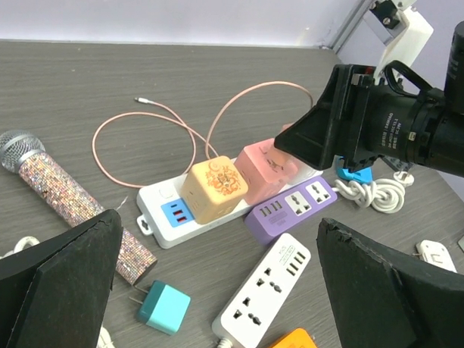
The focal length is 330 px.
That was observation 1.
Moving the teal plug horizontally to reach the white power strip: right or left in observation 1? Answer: right
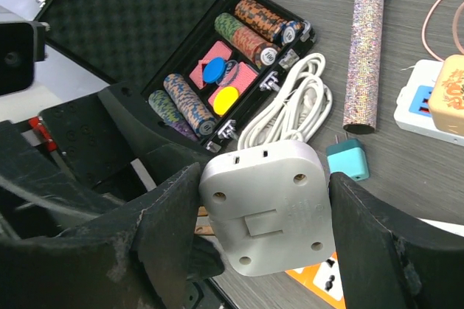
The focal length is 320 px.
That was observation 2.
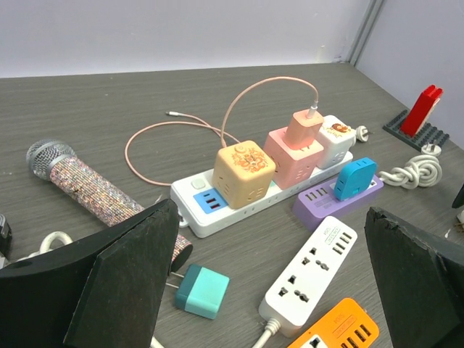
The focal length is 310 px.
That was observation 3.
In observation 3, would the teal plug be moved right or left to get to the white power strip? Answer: right
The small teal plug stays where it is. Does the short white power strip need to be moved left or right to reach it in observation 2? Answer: right
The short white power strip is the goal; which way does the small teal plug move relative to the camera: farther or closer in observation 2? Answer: closer
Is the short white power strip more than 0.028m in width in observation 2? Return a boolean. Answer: True
